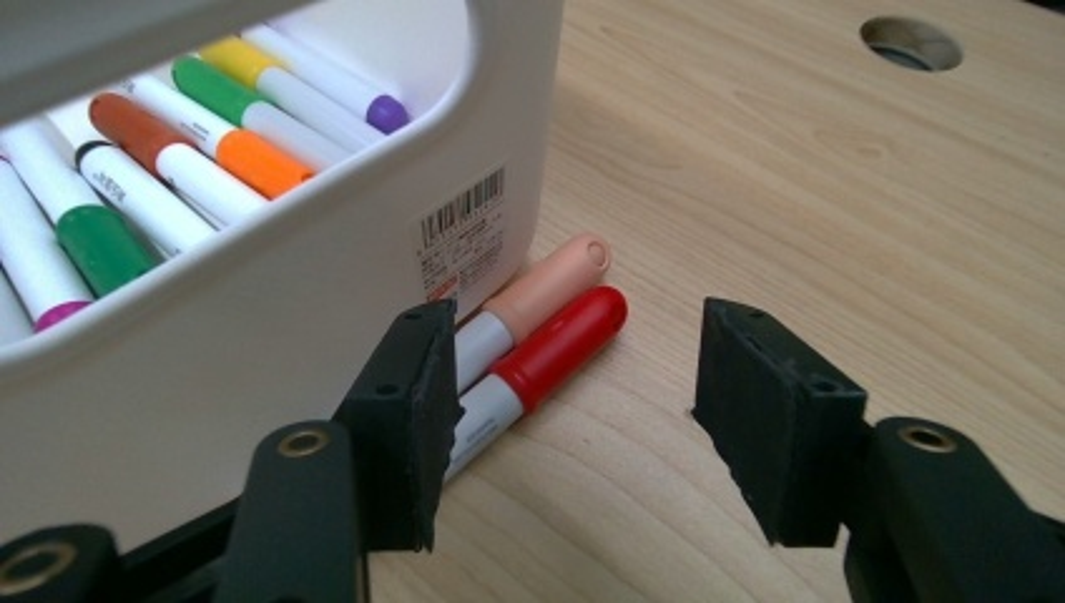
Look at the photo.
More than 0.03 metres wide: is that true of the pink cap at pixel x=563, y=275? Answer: Nope
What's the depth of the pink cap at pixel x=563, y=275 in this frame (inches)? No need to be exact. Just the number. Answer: 6
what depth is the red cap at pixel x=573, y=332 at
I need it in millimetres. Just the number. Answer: 155
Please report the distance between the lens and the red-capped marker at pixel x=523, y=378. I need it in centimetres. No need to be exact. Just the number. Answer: 15
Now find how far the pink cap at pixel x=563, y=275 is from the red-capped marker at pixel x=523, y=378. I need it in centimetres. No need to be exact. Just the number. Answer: 4
